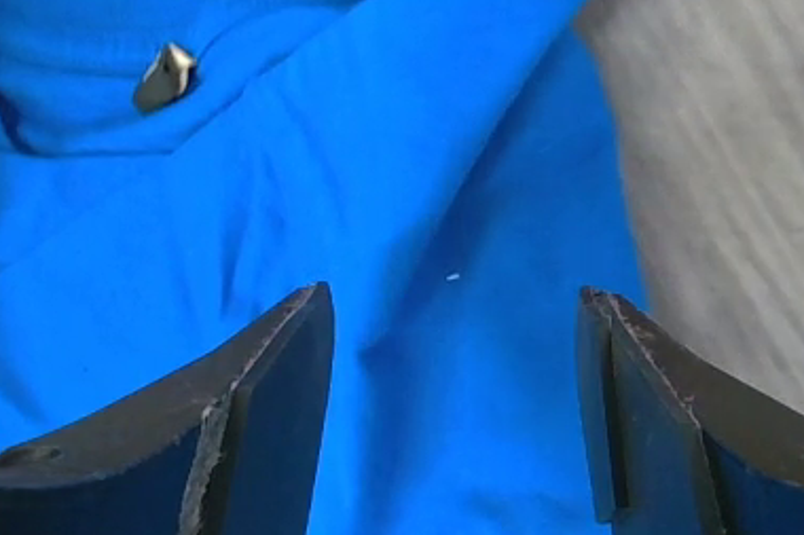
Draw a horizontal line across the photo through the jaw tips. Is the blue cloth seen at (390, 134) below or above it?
above
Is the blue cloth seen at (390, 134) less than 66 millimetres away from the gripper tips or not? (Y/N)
Y
